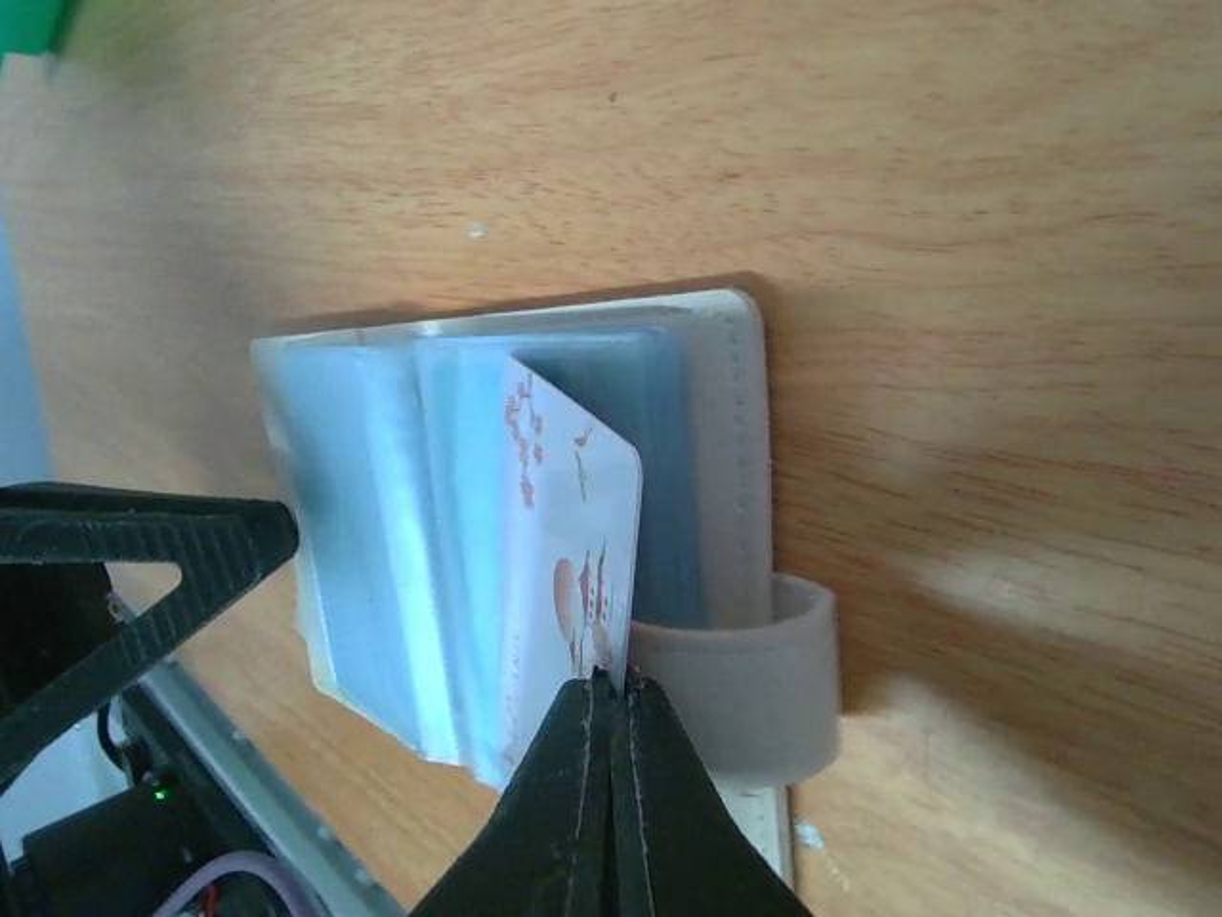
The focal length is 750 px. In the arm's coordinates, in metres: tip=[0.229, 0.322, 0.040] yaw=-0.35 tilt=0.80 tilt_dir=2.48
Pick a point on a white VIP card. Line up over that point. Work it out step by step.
White VIP card: pixel (569, 472)
Where the gripper would land: (746, 640)
Offset right in the picture: about -0.015 m
Offset up in the picture: about 0.027 m
Picture right, in the arm's axes = (cos(yaw), sin(yaw)) = (cos(-0.35), sin(-0.35)) = (0.939, -0.343)
Picture up, in the arm's axes = (-sin(yaw), cos(yaw)) = (0.343, 0.939)
Move = offset right * picture right + offset up * picture up = -0.015 * (0.939, -0.343) + 0.027 * (0.343, 0.939) = (-0.005, 0.030) m
Target = tip + move = (0.229, 0.322) + (-0.005, 0.030) = (0.224, 0.352) m
Distance to move = sqrt((-0.005)^2 + 0.030^2) = 0.030 m
Already lined up (within 0.02 m)? 0.030 >= 0.02, so no
